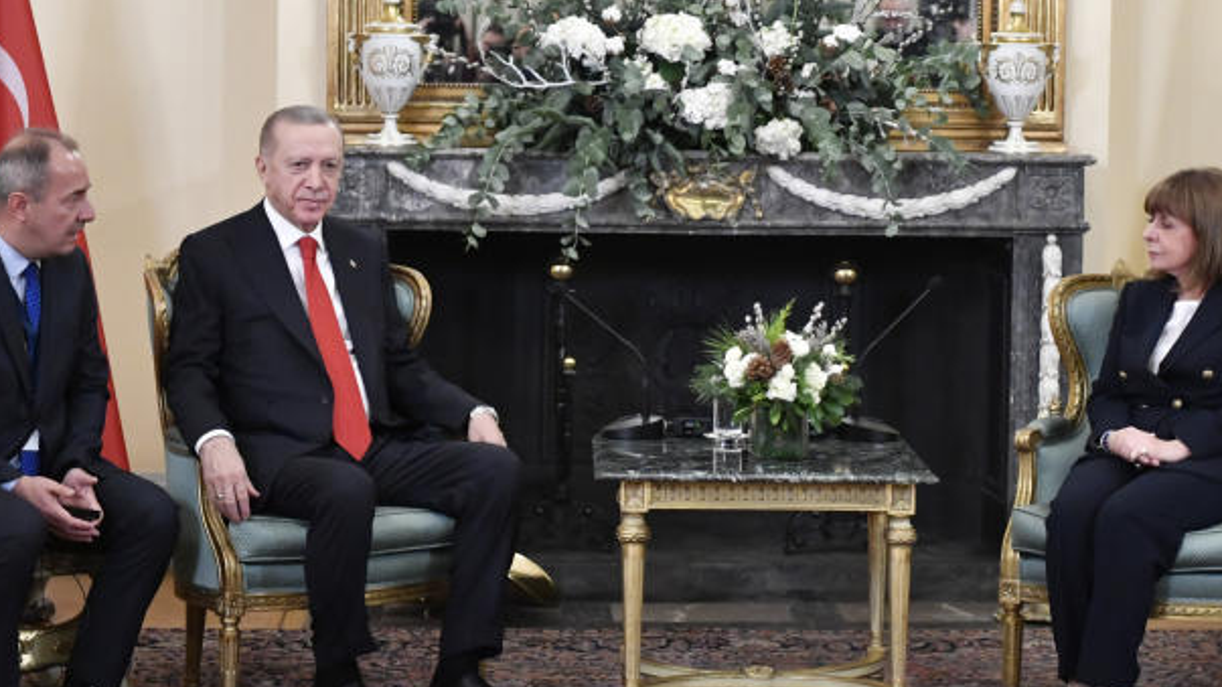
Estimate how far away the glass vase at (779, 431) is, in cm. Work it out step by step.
Edges: (750, 436), (808, 436)
Actual size ≈ 13.1 cm
Size in the image = 808 - 750 = 58 px
Focal length ≈ 2170 px
Depth = focal length * actual size / size in the image = 2170 * 13.1 / 58 = 490.1 cm
